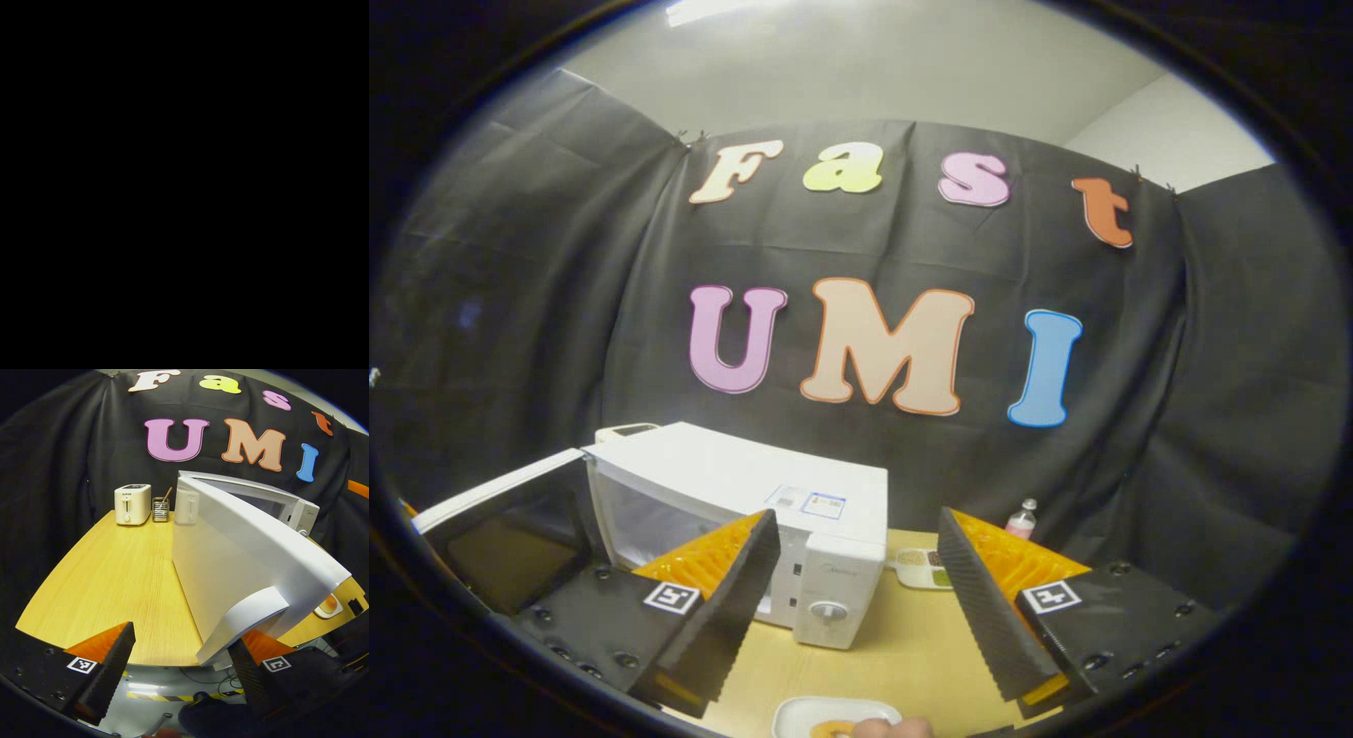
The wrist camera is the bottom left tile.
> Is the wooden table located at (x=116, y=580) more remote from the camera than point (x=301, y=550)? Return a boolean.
true
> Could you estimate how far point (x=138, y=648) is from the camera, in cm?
about 21.6 centimetres
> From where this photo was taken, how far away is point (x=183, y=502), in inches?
about 11.8 inches
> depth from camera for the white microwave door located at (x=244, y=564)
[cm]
about 13.9 centimetres
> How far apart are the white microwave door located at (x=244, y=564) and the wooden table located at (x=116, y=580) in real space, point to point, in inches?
about 12.0 inches
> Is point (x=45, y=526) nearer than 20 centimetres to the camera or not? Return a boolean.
false
